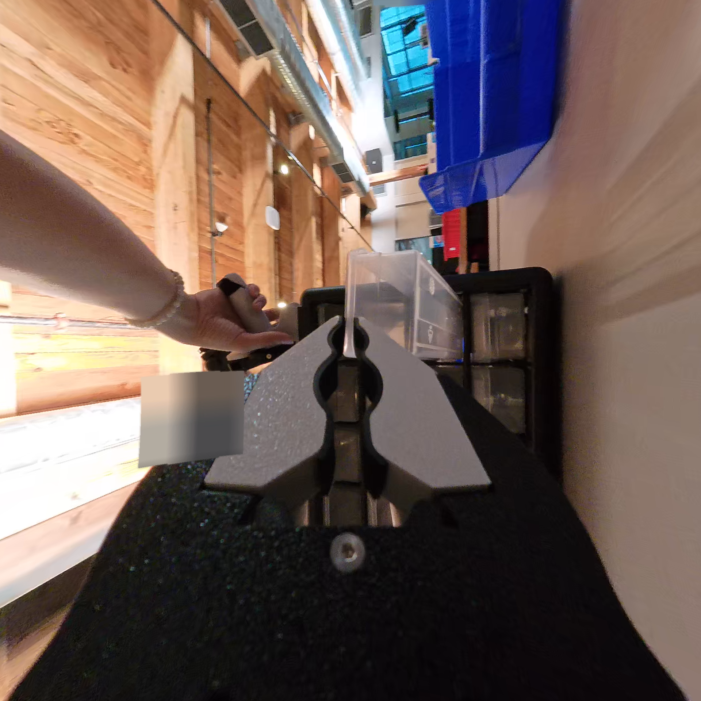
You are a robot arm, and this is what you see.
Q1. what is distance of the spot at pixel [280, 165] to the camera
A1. About 4.367 metres from the camera.

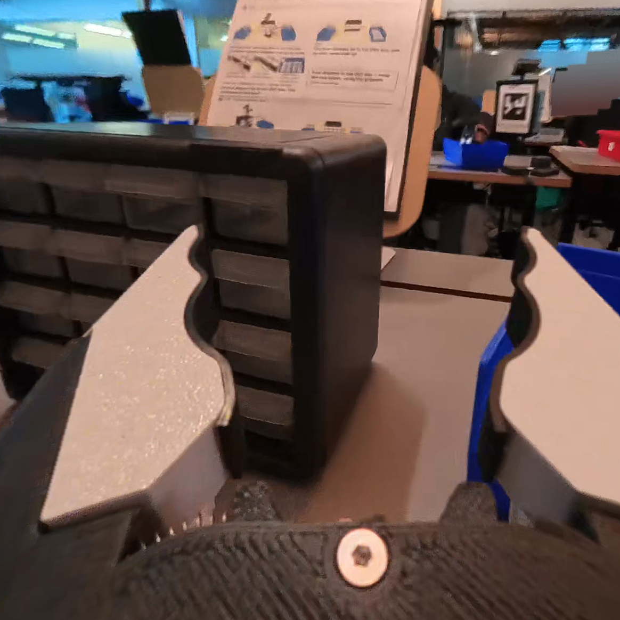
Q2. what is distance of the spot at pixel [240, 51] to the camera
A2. About 0.604 metres from the camera.

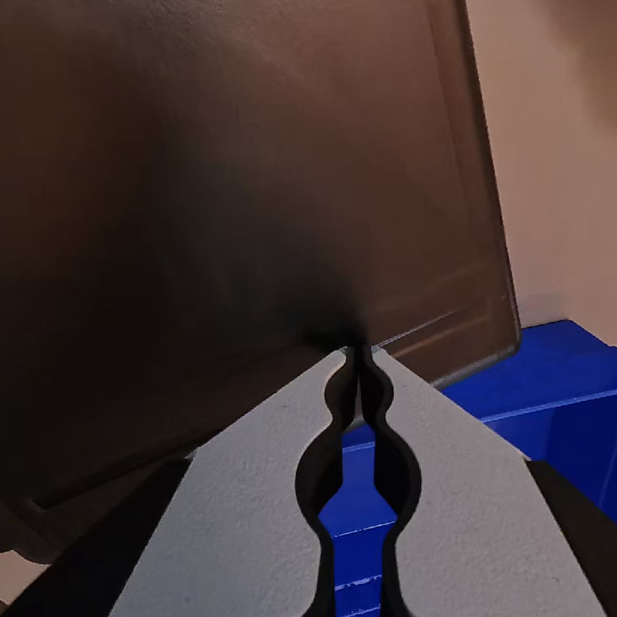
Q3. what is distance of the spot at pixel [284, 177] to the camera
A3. About 0.131 metres from the camera.

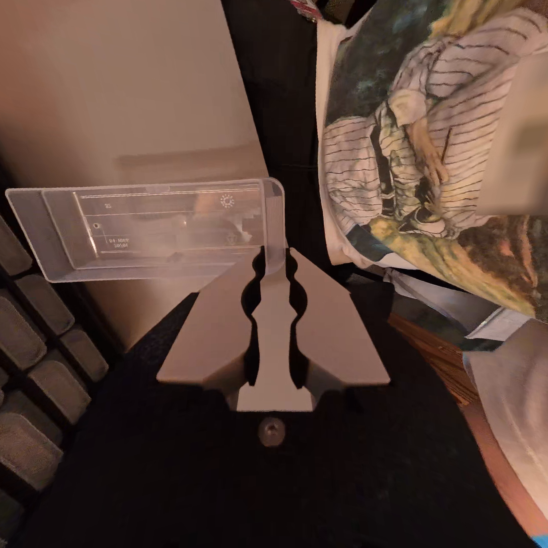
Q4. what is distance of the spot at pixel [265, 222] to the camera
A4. About 0.142 metres from the camera.

